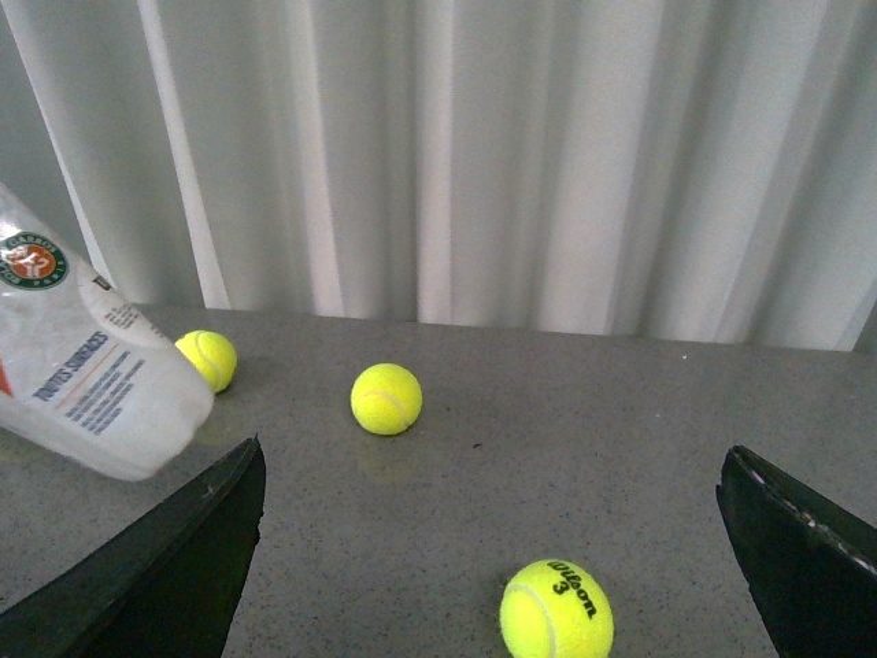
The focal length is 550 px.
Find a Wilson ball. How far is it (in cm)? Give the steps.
Location: (555, 606)
Opposite edges: (499, 608), (611, 608)
Span in the image = 611 - 499 = 112 px
Real span ≈ 6.5 cm
Distance from the camera = focal length · real span / span in the image = 550 · 6.5 / 112 = 31.9 cm
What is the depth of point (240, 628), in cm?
35.7
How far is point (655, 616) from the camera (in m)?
0.368
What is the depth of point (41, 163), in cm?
65.2
